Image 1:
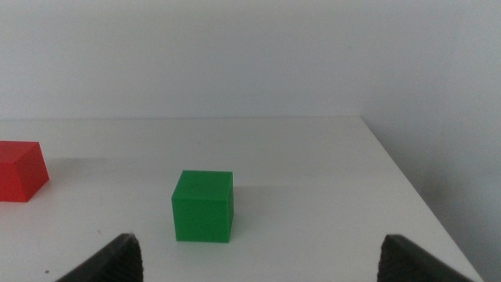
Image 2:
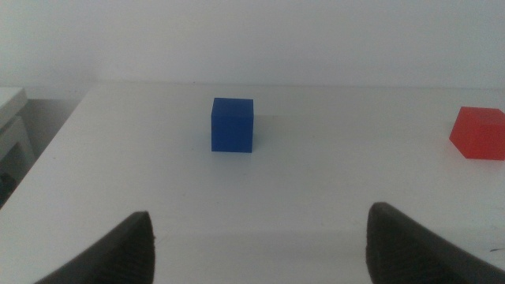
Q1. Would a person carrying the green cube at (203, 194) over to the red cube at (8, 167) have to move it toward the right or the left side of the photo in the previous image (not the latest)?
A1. Left.

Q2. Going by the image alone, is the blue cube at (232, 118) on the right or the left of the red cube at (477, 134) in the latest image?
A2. Left.

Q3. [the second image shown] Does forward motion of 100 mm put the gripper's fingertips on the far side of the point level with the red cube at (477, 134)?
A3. No.

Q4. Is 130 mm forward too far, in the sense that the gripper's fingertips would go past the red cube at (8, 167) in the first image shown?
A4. No.

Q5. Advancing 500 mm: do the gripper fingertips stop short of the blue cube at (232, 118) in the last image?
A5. No.

